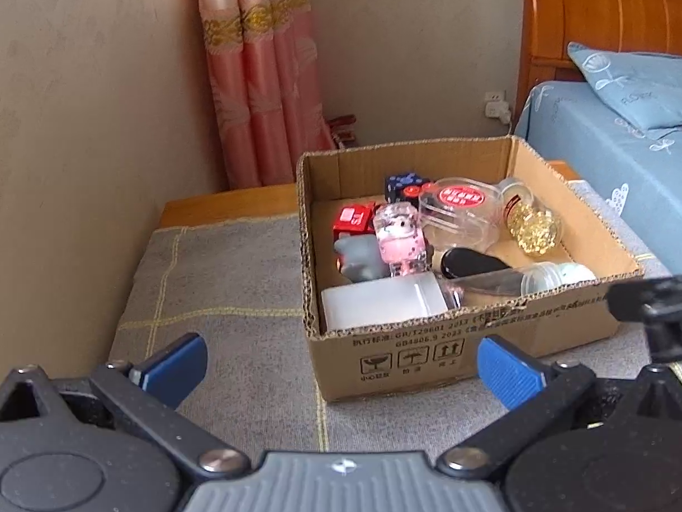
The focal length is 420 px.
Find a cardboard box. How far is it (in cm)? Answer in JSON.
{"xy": [430, 351], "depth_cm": 25.8}
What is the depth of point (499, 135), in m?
1.51
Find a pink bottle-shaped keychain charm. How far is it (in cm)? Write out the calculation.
Pixel: (396, 222)
Edges: (392, 203), (408, 273)
Apparent span = √((408 − 392)² + (273 − 203)²) = 72 px
Physical span ≈ 5.2 cm
Depth = focal length × physical span / apparent span = 420 × 5.2 / 72 = 30.3 cm
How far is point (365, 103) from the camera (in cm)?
141.9
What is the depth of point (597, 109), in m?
1.00
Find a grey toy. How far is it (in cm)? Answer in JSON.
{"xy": [362, 263], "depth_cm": 31.0}
